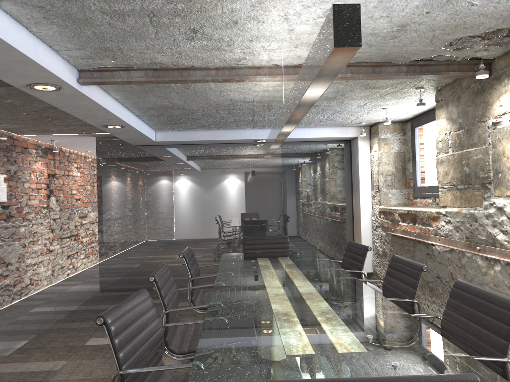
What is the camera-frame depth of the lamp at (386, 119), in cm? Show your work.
Edges: (387, 107), (387, 125)
Physical size across the view: about 18.8 cm
Size in pixels = 125 - 107 = 18 px
Focal length: about 440 px
Depth = focal length * physical size / size in pixels = 440 * 18.8 / 18 = 459.6 cm
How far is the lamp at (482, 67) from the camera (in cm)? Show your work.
Edges: (482, 49), (482, 79)
Physical size across the view: about 19.5 cm
Size in pixels = 79 - 49 = 30 px
Depth = focal length * physical size / size in pixels = 440 * 19.5 / 30 = 286.0 cm
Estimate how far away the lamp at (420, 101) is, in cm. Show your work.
Edges: (419, 86), (421, 105)
Physical size across the view: about 17.1 cm
Size in pixels = sqrt((421 - 419)^2 + (105 - 86)^2) = 19 px
Depth = focal length * physical size / size in pixels = 440 * 17.1 / 19 = 396.0 cm
